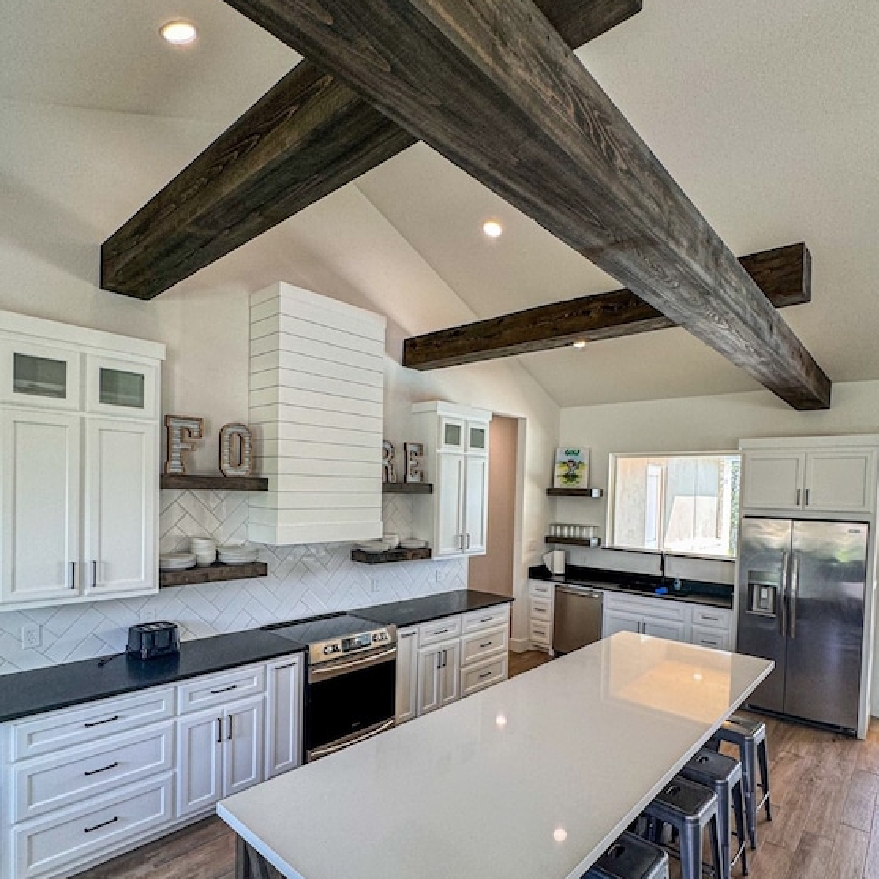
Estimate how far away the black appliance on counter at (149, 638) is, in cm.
296.1
